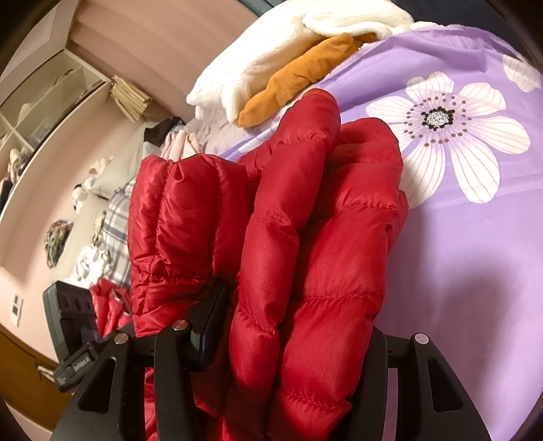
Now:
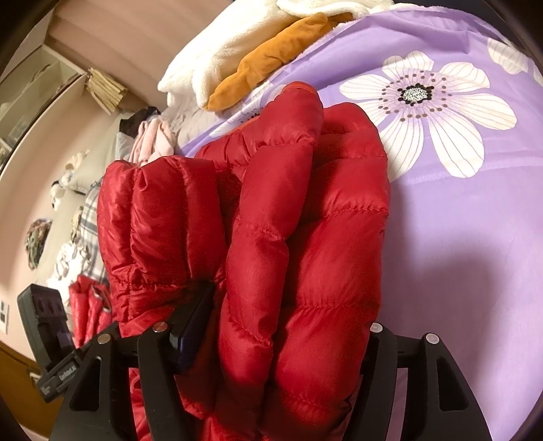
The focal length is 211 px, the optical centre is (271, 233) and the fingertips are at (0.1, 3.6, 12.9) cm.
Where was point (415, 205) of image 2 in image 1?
[435, 230]
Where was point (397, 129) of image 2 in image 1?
[421, 154]
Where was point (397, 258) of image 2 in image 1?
[417, 279]
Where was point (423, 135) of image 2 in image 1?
[445, 161]
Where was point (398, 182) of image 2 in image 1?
[421, 207]
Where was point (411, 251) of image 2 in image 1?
[430, 272]
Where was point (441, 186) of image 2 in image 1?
[460, 211]
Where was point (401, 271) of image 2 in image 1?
[420, 290]
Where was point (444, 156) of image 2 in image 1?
[463, 182]
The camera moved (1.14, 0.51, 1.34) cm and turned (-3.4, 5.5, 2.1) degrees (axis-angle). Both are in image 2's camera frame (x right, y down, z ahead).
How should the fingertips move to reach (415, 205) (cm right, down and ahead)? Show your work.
Same point in image 1: (435, 230)
Lens distortion: too large to triangulate
Depth ≈ 12.1 cm
Right of the camera ≈ 10.0 cm
Down from the camera ≈ -2.0 cm
From the fingertips = (right, down, depth) − fingertips = (10.0, -2.0, 12.1) − (0.1, 3.6, 12.9) = (9.9, -5.6, -0.8) cm
Would closing now pinch that exact spot? no
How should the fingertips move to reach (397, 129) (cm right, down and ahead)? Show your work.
Same point in image 1: (421, 154)
Lens distortion: too large to triangulate
Depth ≈ 15.3 cm
Right of the camera ≈ 11.8 cm
Down from the camera ≈ -9.8 cm
From the fingertips = (right, down, depth) − fingertips = (11.8, -9.8, 15.3) − (0.1, 3.6, 12.9) = (11.7, -13.4, 2.4) cm
Would closing now pinch that exact spot? no
